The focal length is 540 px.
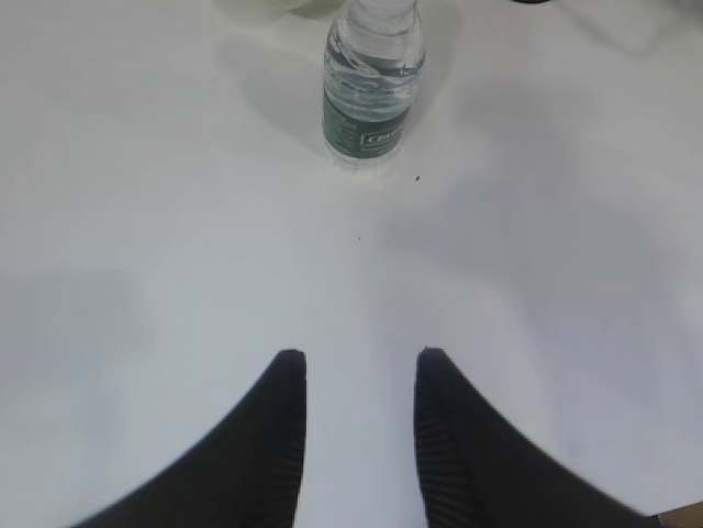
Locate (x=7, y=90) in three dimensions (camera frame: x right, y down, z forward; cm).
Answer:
(-26.2, -11.8, 41.5)

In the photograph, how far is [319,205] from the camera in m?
0.404

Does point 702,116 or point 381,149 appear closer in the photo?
point 381,149

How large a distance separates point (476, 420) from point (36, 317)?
36.8cm

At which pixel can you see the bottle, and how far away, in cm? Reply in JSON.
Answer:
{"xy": [372, 89], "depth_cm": 31.2}

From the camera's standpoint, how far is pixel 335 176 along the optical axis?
411mm

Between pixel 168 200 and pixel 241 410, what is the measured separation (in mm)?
335

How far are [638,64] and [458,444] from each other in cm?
46.9

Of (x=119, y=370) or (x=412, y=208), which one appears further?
(x=412, y=208)

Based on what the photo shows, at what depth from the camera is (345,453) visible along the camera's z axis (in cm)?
35.8

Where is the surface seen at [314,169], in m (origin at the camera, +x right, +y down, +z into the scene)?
(-0.028, -0.058, 0.412)

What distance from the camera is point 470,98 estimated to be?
17.18 inches

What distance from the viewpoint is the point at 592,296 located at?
0.397 meters

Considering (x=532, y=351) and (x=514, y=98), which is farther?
(x=514, y=98)

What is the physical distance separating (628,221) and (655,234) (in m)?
0.021

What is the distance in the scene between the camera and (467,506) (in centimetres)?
7.5

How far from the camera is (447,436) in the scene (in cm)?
8.8

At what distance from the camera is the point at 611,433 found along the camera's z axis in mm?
371
